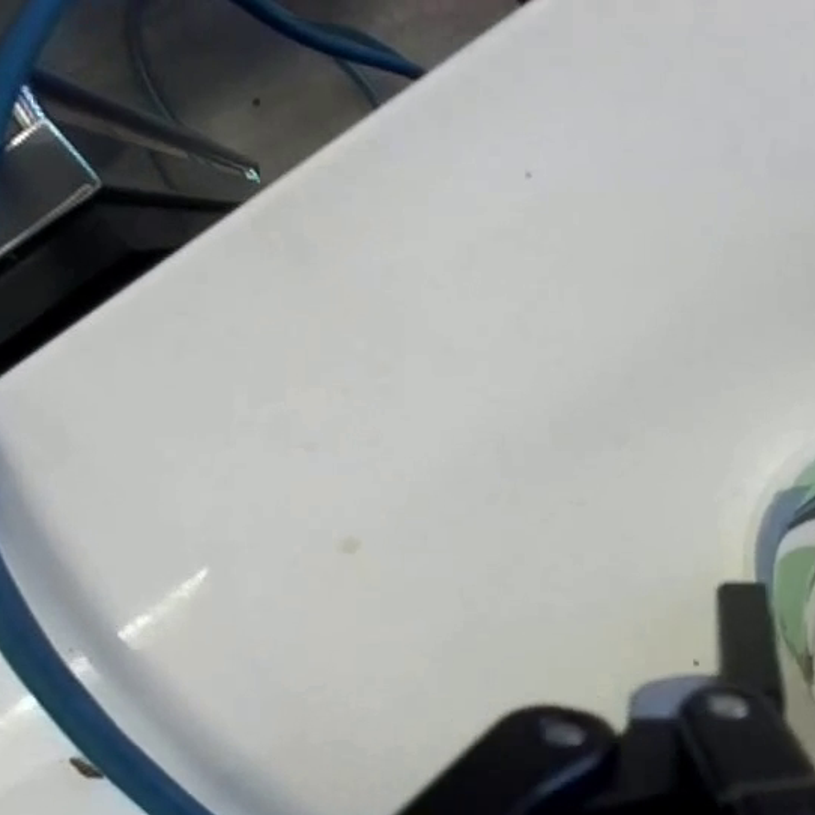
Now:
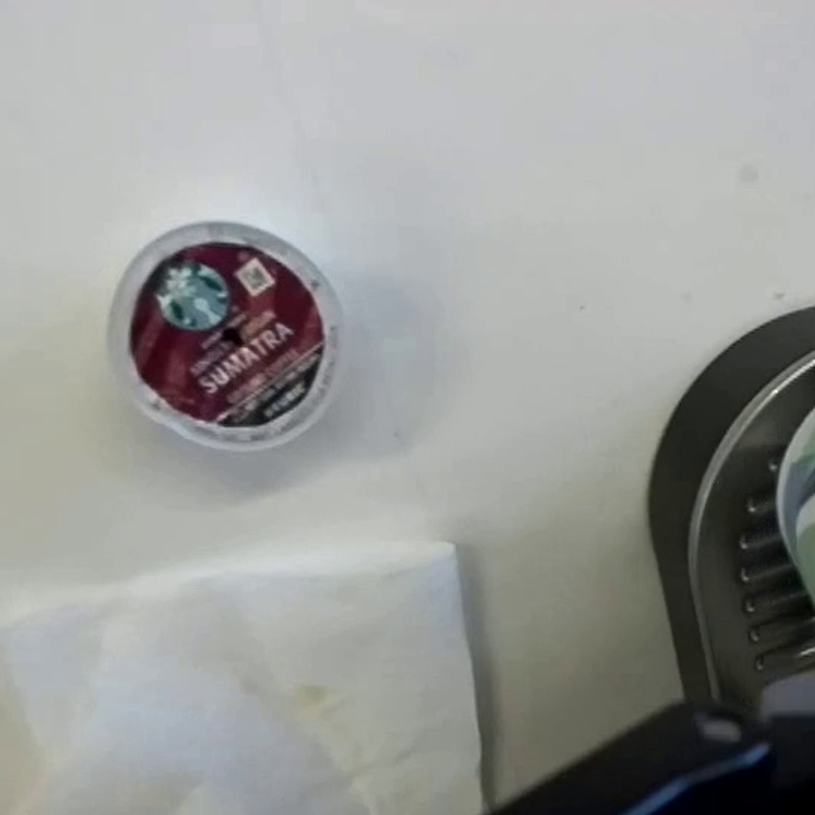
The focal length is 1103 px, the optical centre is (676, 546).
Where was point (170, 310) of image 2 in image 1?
out of view
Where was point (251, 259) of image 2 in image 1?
out of view
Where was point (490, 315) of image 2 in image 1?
out of view
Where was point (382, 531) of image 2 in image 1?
out of view
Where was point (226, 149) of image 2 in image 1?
out of view
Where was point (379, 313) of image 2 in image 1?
out of view
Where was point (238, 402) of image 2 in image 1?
out of view
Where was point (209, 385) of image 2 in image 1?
out of view
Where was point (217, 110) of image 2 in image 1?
out of view
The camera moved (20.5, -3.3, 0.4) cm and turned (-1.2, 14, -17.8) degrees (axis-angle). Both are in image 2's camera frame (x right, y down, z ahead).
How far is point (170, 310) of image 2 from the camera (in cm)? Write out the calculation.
Match in image 1: out of view, so can't triangulate
Estimated depth ≈ 23.6 cm
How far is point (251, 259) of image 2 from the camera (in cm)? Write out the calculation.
Match in image 1: out of view, so can't triangulate
Estimated depth ≈ 23.8 cm
